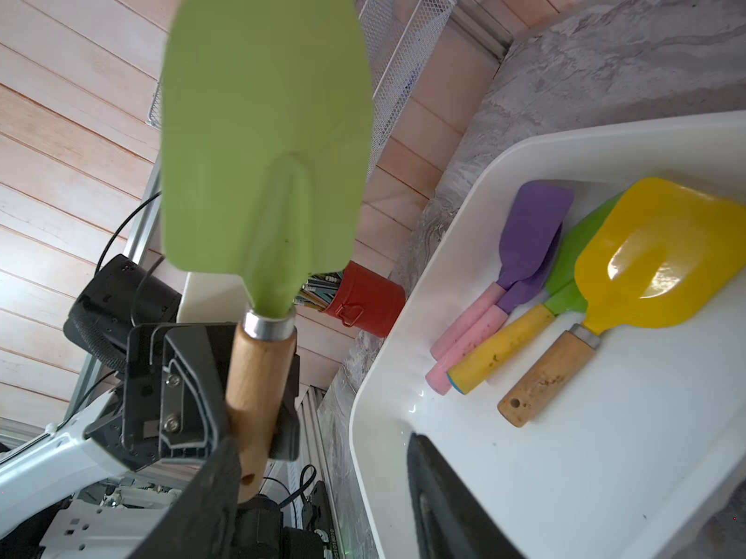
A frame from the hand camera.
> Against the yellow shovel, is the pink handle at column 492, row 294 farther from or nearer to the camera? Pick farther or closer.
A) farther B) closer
A) farther
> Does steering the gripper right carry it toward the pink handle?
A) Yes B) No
A) Yes
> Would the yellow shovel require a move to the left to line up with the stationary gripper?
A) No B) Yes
B) Yes
